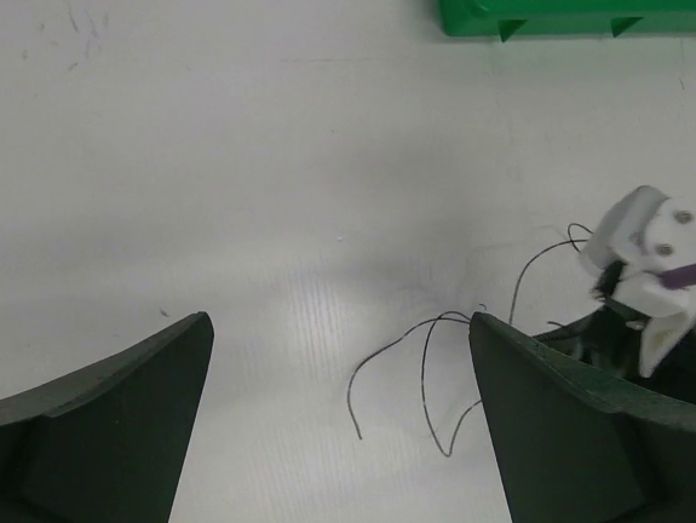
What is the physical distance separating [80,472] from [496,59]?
0.432 meters

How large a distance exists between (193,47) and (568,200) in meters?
0.333

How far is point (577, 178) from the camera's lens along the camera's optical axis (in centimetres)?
42.7

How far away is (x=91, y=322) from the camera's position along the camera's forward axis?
0.305 meters

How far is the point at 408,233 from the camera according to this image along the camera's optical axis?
0.375m

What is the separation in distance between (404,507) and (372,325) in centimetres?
14.1

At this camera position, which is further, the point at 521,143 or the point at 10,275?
the point at 521,143

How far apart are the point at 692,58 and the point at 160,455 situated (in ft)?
1.963

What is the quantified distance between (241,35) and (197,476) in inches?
12.36

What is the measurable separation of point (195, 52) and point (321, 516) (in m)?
0.345

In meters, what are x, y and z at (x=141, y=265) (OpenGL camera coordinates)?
(-0.139, -0.003, -0.317)

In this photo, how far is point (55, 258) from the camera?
302mm

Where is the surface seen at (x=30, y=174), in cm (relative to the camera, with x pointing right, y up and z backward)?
(-20.4, 5.6, -30.2)

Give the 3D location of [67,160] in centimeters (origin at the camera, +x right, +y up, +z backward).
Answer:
(-18.5, 6.6, -30.9)

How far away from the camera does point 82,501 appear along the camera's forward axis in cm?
7.7

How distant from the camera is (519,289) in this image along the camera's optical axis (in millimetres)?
400

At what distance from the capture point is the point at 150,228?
1.050ft

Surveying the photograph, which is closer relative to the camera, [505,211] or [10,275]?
[10,275]

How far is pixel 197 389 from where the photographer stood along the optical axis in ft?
0.446

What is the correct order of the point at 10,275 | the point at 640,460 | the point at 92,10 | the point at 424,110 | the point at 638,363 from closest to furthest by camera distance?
the point at 640,460, the point at 638,363, the point at 10,275, the point at 92,10, the point at 424,110

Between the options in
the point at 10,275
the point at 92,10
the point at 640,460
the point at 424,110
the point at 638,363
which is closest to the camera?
the point at 640,460

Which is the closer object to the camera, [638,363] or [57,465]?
[57,465]

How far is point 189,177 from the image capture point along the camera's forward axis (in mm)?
330
